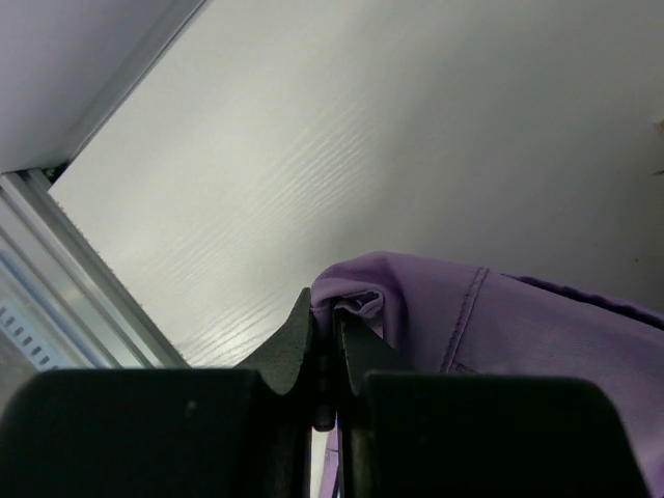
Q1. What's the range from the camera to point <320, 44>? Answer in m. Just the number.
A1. 0.204

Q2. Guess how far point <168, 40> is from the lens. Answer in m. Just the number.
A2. 0.239

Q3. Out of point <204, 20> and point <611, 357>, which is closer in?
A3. point <611, 357>

